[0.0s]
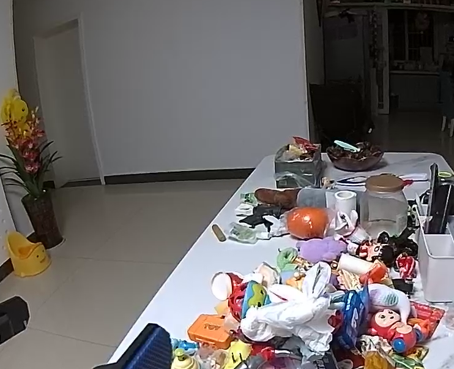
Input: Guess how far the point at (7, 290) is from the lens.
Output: About 8 ft.
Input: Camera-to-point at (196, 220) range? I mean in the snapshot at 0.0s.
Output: About 10 ft.
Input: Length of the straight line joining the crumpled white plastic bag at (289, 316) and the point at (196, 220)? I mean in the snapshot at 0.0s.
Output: About 9 ft.
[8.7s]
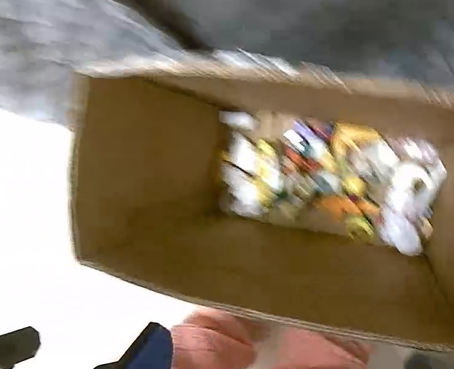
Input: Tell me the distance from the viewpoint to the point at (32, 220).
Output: About 3 ft.
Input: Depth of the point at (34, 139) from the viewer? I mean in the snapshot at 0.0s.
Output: About 9 ft.
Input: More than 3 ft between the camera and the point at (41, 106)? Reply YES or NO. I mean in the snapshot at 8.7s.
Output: NO.
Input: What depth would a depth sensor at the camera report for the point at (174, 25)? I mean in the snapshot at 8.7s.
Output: About 1 ft.
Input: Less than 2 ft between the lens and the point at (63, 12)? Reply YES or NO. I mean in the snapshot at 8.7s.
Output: YES.
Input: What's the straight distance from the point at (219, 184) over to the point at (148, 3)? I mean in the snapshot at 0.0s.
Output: About 7 ft.
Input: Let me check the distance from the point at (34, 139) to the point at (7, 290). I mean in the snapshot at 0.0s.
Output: About 4 ft.
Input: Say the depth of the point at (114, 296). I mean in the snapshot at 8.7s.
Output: About 3 ft.
